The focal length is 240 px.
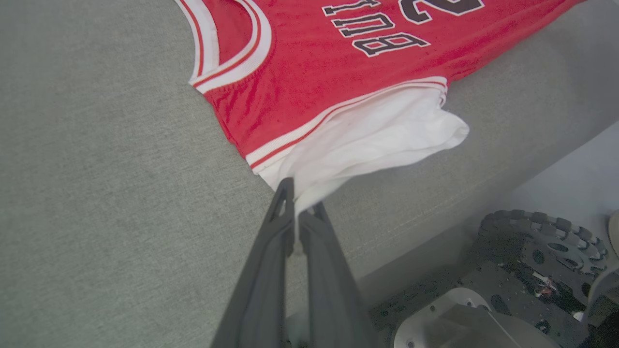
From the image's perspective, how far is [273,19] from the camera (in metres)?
0.241

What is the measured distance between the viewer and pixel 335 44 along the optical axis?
237 mm

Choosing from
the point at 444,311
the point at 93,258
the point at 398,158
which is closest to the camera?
the point at 398,158

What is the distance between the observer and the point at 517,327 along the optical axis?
0.899 feet

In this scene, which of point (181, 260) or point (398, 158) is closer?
point (398, 158)

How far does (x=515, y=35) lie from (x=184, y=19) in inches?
13.68

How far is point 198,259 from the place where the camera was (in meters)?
0.177

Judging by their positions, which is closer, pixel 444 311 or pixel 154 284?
pixel 154 284

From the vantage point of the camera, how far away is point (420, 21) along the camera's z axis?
258mm

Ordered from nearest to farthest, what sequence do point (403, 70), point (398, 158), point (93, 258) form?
point (398, 158)
point (93, 258)
point (403, 70)

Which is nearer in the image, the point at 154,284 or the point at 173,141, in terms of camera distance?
the point at 154,284

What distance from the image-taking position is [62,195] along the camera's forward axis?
0.568 feet

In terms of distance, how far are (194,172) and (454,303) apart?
17.75 inches

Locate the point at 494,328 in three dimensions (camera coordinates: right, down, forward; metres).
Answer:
(0.231, 0.205, 0.286)

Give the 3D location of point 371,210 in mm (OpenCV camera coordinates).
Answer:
(54, 40, 212)

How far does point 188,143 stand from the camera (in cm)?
19.5

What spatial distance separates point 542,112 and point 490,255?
0.301m

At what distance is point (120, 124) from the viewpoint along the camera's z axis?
0.635 ft

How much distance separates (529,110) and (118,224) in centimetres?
41.5

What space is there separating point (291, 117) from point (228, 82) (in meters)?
0.064

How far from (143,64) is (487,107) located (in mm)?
345

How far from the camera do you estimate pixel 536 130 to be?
26.0 centimetres

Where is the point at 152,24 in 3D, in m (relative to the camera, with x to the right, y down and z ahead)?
(-0.158, -0.141, 0.231)
